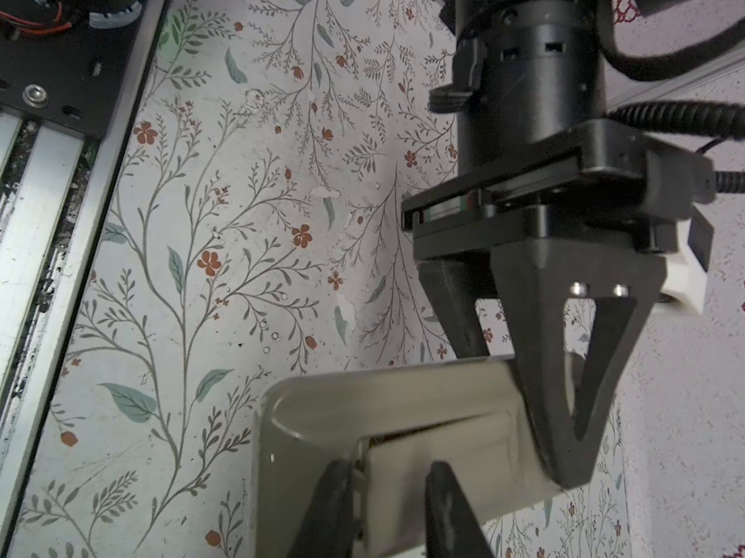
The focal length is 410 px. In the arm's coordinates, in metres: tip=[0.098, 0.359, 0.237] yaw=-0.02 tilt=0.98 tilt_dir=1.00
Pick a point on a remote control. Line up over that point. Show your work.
Remote control: pixel (381, 403)
Going straight down, the gripper lands at: (365, 480)
Gap right in the picture ≈ 0.006 m
Gap up in the picture ≈ 0.017 m
Picture right, in the arm's axes = (cos(yaw), sin(yaw)) = (cos(-0.02), sin(-0.02)) = (1.000, -0.020)
Picture up, in the arm's axes = (-sin(yaw), cos(yaw)) = (0.020, 1.000)
Move = gap right × picture right + gap up × picture up = 0.006 × (1.000, -0.020) + 0.017 × (0.020, 1.000) = (0.006, 0.017) m
New position = tip + move = (0.098, 0.359) + (0.006, 0.017) = (0.104, 0.376) m
Distance to move = √(0.006² + 0.017²) = 0.018 m
Lined up already (within 0.02 m)? 0.018 < 0.02, so yes
